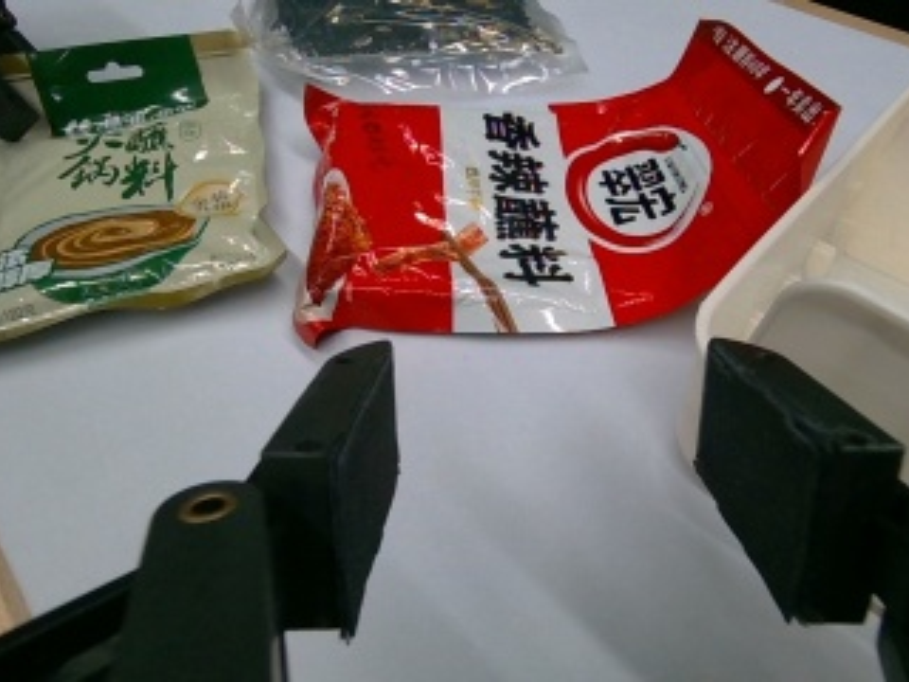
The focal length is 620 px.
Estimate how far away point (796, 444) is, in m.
0.073
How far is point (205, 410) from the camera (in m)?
0.203
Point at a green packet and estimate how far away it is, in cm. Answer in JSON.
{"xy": [109, 220], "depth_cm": 25.0}
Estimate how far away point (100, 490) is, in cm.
18.5
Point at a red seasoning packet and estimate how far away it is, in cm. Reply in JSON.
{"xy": [552, 220], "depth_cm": 26.1}
